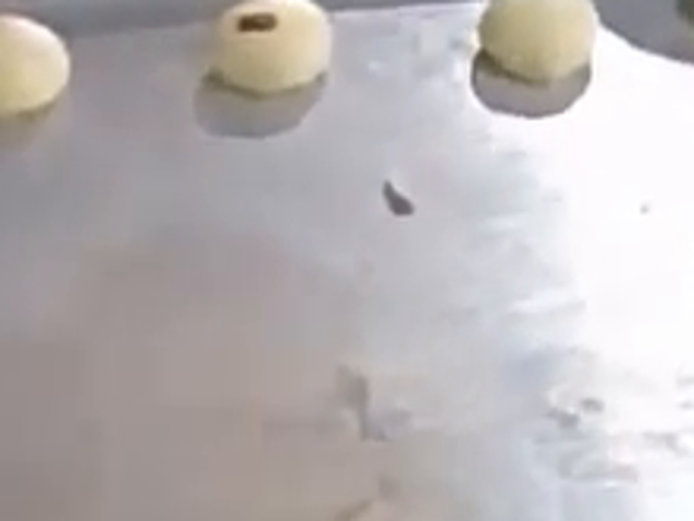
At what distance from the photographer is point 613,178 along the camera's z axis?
892mm

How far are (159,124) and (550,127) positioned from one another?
0.624ft

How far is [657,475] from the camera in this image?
0.774 meters

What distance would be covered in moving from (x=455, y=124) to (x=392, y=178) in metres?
0.053

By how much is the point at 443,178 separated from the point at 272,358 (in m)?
0.144

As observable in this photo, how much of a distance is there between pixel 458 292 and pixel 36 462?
207 millimetres

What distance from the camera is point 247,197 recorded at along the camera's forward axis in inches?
35.17

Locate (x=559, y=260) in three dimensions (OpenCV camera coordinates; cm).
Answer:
(9.7, 0.0, 86.6)

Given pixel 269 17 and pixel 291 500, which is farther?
pixel 269 17

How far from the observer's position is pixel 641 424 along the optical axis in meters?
0.788

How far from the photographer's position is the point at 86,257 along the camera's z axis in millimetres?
865

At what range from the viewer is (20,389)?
0.789 m

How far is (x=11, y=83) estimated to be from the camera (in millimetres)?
952

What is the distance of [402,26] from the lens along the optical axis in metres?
0.996

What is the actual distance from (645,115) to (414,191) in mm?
124

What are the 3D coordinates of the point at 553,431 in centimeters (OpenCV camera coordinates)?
(8.6, 7.1, 79.0)

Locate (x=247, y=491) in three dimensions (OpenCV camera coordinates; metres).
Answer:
(-0.040, 0.093, 0.762)

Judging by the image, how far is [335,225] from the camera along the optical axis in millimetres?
879

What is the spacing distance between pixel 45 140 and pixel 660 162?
11.70 inches
